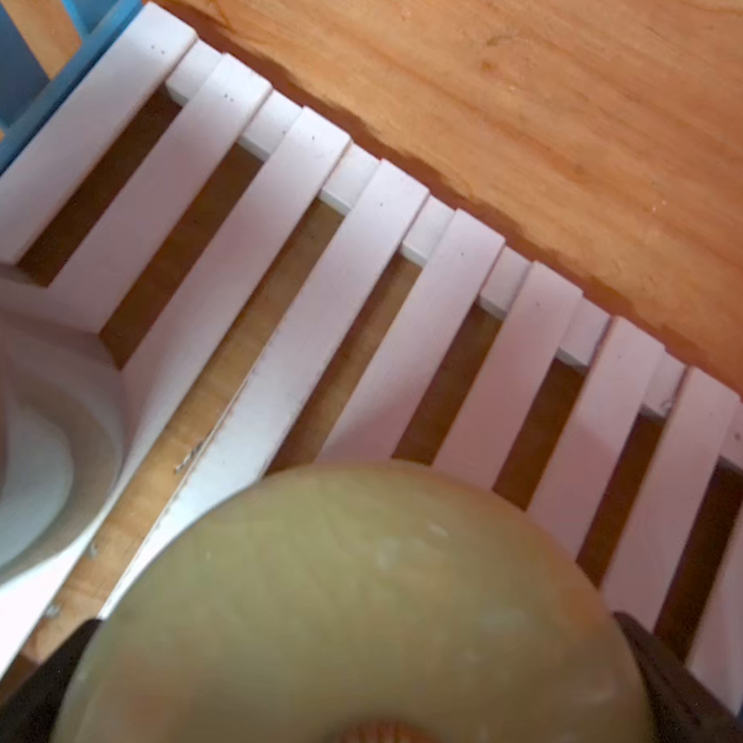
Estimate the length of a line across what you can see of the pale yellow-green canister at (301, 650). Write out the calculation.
True span ~ 7.2 cm
Endpoints: (86, 650), (630, 650)
Span in the image = 630 - 86 = 544 px
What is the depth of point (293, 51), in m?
0.213
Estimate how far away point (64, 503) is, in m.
0.129
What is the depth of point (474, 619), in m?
0.068
